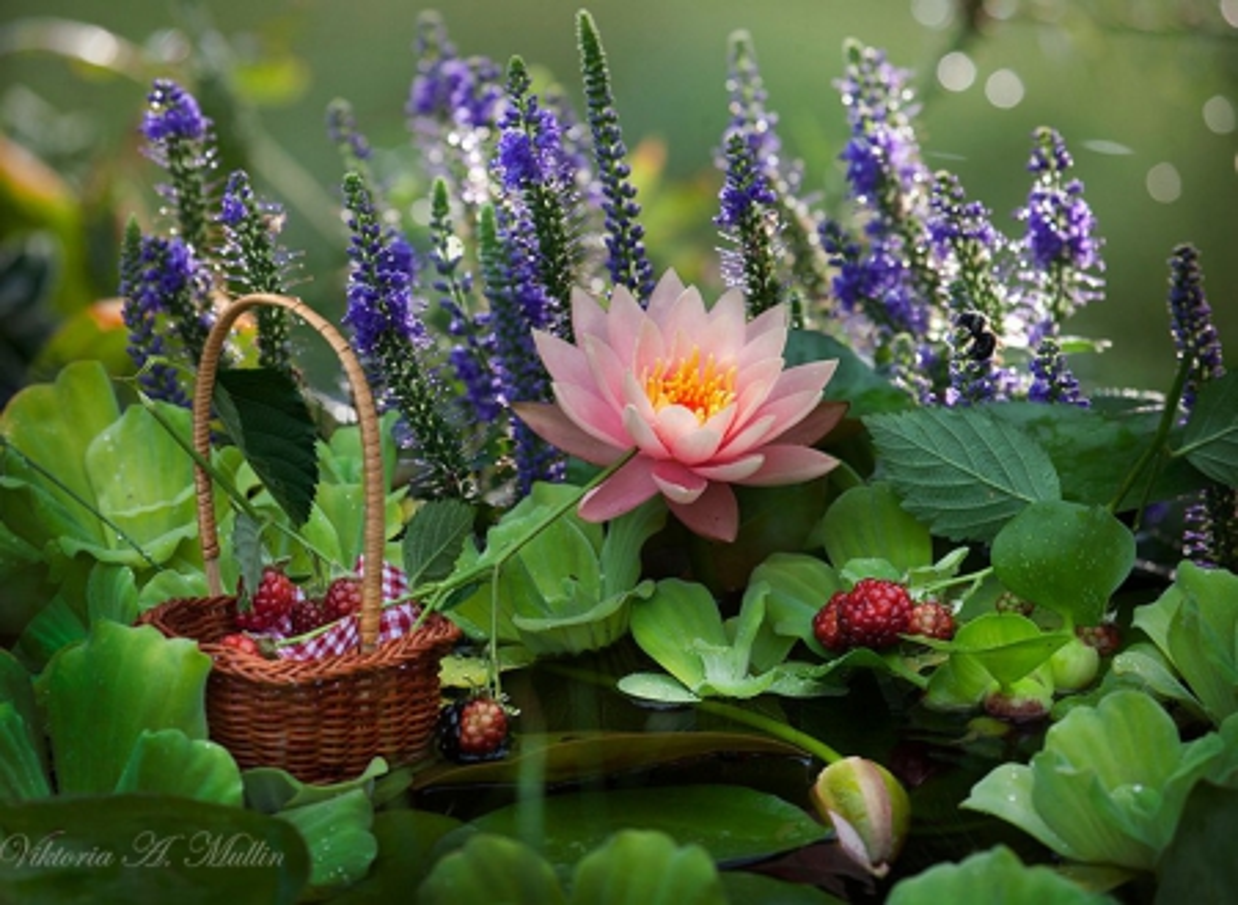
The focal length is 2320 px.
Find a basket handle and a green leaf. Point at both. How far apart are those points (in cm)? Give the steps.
Basket handle: at (364, 452), depth ≈ 61.2 cm
Green leaf: at (669, 815), depth ≈ 59.9 cm
Offset in the image plane ≈ 12.4 cm
Depth offset = 61.2 - 59.9 = 1.3 cm
Straight-line distance = sqrt(offset in the image plane^2 + depth offset^2) = sqrt(12.4^2 + 1.3^2) = 12.5 cm
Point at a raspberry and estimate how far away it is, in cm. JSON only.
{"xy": [873, 614], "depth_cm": 65.1}
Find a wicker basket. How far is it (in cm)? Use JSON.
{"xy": [312, 691], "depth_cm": 61.1}
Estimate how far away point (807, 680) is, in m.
0.666
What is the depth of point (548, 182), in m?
0.743
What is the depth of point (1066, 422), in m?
0.715
